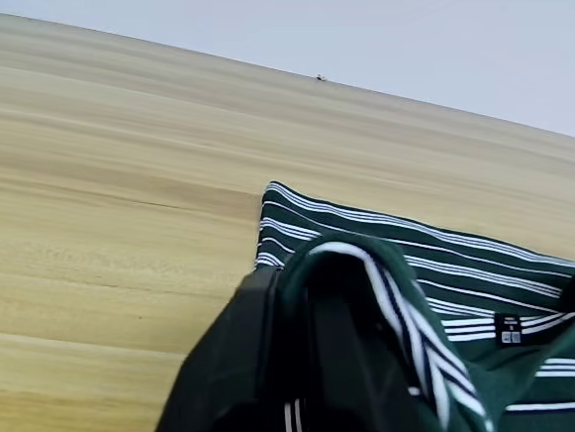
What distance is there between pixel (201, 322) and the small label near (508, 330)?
163 millimetres.
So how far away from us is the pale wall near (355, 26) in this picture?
608 millimetres.
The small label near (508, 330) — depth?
161 millimetres.
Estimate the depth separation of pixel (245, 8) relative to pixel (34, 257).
453 millimetres.
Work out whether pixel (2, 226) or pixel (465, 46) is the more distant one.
Pixel (465, 46).
